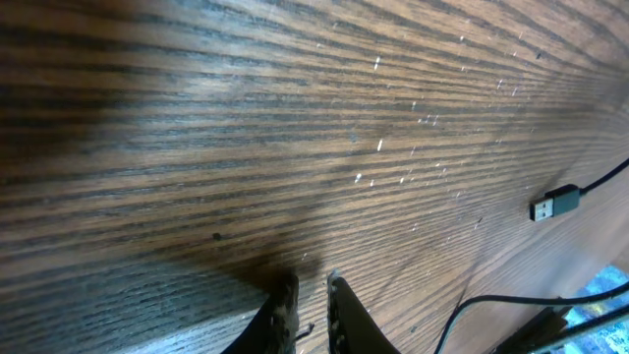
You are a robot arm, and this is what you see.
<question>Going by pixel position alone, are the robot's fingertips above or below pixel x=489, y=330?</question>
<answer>Above</answer>
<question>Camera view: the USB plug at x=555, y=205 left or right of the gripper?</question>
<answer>Right</answer>
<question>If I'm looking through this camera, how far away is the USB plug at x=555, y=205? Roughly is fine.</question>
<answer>19 centimetres</answer>
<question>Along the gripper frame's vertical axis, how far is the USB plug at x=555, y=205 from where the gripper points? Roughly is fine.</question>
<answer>3 centimetres down</answer>
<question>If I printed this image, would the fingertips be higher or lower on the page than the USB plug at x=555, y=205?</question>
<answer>Lower</answer>
